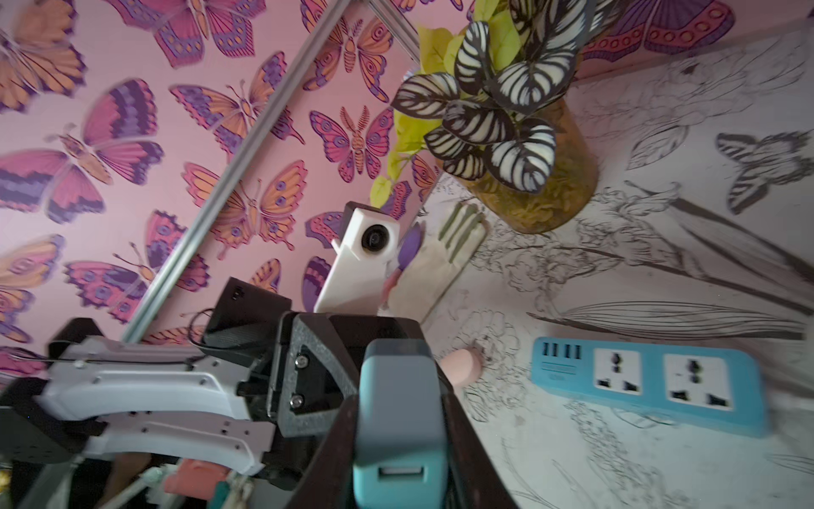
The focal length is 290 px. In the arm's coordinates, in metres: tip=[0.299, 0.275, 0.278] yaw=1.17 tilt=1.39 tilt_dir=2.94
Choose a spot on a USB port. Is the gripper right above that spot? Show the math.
USB port: pixel (398, 471)
Going straight down, the gripper lands at: (401, 412)
Error right in the picture: about 0.008 m
Error up in the picture: about -0.017 m
Picture right, in the arm's axes = (cos(yaw), sin(yaw)) = (cos(1.17), sin(1.17)) = (0.390, 0.921)
Picture up, in the arm's axes = (-sin(yaw), cos(yaw)) = (-0.921, 0.390)
Move = error right * picture right + error up * picture up = 0.008 * (0.390, 0.921) + (-0.017) * (-0.921, 0.390) = (0.019, 0.001) m
Target = tip + move = (0.299, 0.275) + (0.019, 0.001) = (0.318, 0.276) m
Distance to move = sqrt(0.019^2 + 0.001^2) = 0.019 m
Lined up (within 0.02 m)? 0.019 < 0.02, so yes
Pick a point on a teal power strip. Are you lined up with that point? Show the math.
Teal power strip: pixel (648, 387)
Going straight down, the gripper lands at: (401, 412)
Error right in the picture: about 0.040 m
Error up in the picture: about 0.067 m
Picture right, in the arm's axes = (cos(yaw), sin(yaw)) = (cos(1.17), sin(1.17)) = (0.390, 0.921)
Picture up, in the arm's axes = (-sin(yaw), cos(yaw)) = (-0.921, 0.390)
Move = error right * picture right + error up * picture up = 0.040 * (0.390, 0.921) + 0.067 * (-0.921, 0.390) = (-0.046, 0.063) m
Target = tip + move = (0.299, 0.275) + (-0.046, 0.063) = (0.253, 0.338) m
Distance to move = sqrt((-0.046)^2 + 0.063^2) = 0.078 m
Lined up (within 0.02 m)? 0.078 >= 0.02, so no
